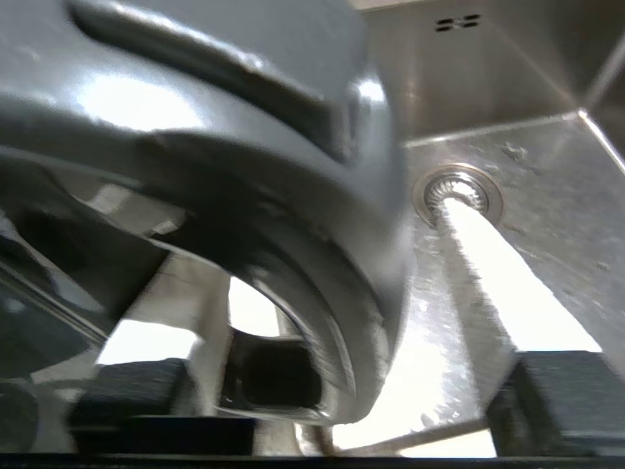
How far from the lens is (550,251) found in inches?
20.80

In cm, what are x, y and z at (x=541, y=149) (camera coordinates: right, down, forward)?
(32.4, -12.0, 60.9)

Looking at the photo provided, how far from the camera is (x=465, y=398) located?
17.53 inches

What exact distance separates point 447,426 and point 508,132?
42.1cm

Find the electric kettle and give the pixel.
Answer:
[156, 170]

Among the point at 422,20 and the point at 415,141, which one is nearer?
the point at 422,20

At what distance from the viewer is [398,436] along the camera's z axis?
1.408 ft

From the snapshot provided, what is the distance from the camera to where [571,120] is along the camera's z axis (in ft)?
2.073

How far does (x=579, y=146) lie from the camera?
610mm

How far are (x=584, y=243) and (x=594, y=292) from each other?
2.61 inches

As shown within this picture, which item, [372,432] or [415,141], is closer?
[372,432]

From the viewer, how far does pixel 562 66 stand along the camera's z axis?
1.846 feet

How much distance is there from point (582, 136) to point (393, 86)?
0.301 metres

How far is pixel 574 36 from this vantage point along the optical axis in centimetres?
52.6

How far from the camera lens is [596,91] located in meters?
0.604

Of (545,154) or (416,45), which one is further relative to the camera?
(545,154)

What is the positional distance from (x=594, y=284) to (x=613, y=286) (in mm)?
22

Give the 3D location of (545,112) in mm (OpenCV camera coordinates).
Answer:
(337, -177, 625)
